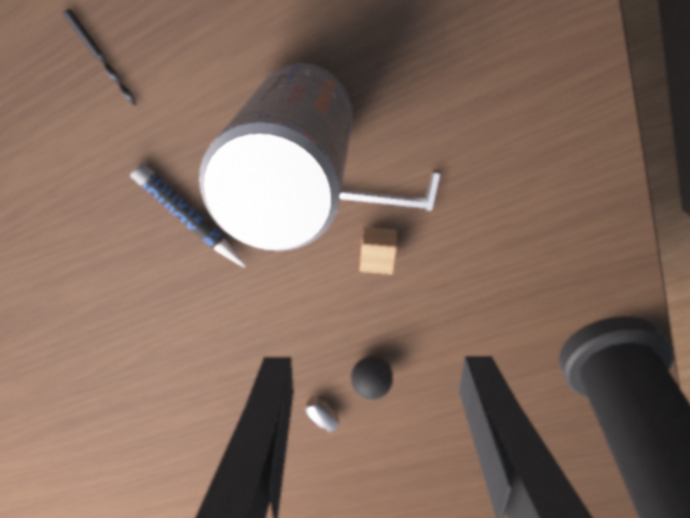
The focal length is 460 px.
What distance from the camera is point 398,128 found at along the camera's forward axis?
12.47 inches

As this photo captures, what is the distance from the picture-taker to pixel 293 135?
0.658 feet

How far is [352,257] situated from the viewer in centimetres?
38.1

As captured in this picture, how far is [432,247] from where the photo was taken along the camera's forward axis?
37.0 centimetres

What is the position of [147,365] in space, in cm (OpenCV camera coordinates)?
(-20.1, 10.8, 47.4)

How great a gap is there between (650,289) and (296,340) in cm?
30.8

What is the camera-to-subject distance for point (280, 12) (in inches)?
11.07

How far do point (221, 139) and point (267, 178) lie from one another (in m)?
0.026

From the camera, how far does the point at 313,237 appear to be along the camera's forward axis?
9.00 inches

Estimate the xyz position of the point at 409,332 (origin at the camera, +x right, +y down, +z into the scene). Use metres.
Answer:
(0.059, 0.067, 0.424)

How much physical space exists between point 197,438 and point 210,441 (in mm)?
15

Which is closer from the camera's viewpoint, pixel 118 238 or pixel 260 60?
pixel 260 60

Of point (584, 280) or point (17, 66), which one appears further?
point (584, 280)

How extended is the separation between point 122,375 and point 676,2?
41.53 inches

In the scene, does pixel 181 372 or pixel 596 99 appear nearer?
pixel 596 99

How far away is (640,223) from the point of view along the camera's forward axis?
0.345m

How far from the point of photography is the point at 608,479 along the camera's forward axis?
53.5 cm
